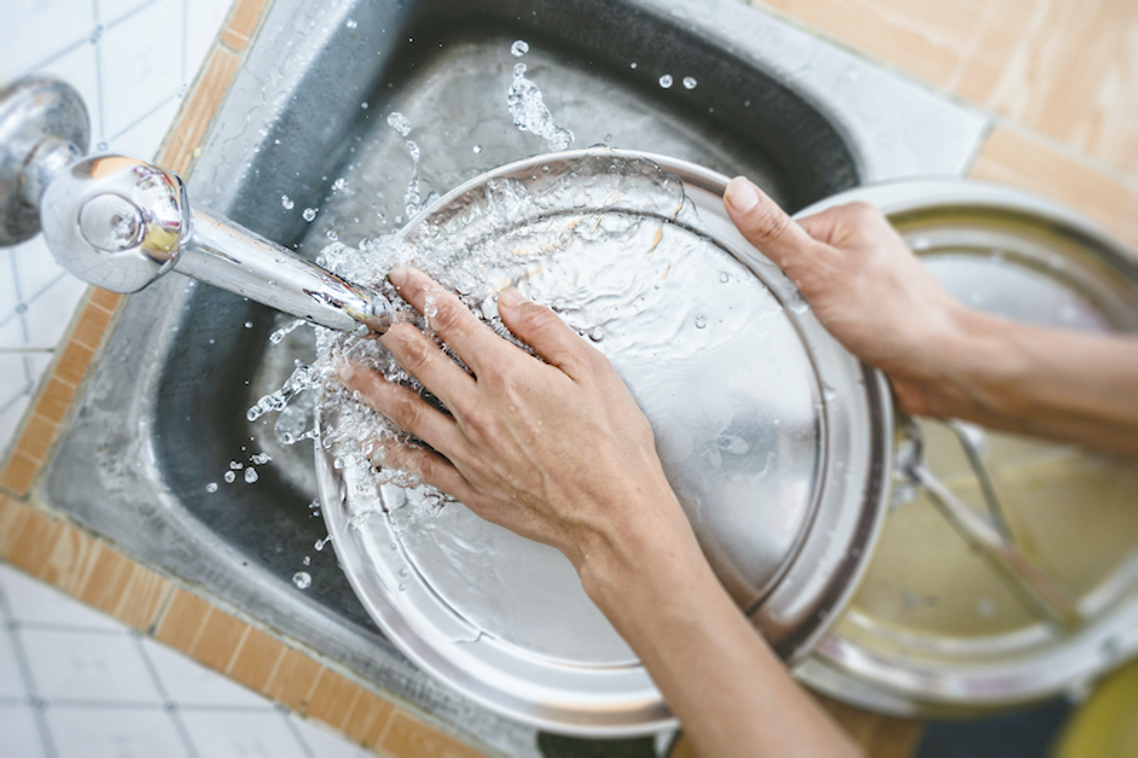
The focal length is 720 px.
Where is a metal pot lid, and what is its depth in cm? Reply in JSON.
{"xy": [702, 406], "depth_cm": 36.1}
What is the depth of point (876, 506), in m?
0.35
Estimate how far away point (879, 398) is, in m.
0.35
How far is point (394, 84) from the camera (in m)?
0.41
